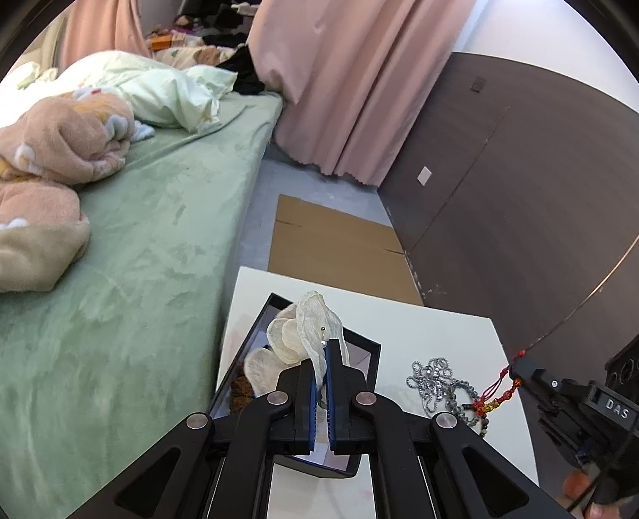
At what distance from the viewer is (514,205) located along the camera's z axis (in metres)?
0.699

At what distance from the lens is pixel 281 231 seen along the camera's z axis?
1.091 m

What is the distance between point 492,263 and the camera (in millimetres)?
764

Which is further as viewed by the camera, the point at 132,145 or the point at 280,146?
the point at 280,146

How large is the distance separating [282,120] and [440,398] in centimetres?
151.4

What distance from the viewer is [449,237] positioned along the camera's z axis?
1.008m

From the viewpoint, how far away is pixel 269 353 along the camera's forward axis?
0.410 ft

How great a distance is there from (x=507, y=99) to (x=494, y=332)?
3.314 feet

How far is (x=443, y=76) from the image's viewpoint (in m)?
1.159

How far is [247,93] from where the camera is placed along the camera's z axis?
986 millimetres

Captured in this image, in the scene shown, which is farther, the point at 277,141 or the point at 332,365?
the point at 277,141

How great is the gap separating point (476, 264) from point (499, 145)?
0.501m

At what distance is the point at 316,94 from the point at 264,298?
136.6cm

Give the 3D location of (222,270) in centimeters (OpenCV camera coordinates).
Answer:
(-11.4, 1.2, 29.1)

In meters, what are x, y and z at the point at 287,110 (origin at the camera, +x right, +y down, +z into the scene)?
(-0.178, -0.856, 1.301)

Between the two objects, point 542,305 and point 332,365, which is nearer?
point 332,365

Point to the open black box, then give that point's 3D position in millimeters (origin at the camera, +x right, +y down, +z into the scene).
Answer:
(359, 348), at (34, 76, 211)

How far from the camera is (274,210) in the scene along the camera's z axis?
3.889 ft
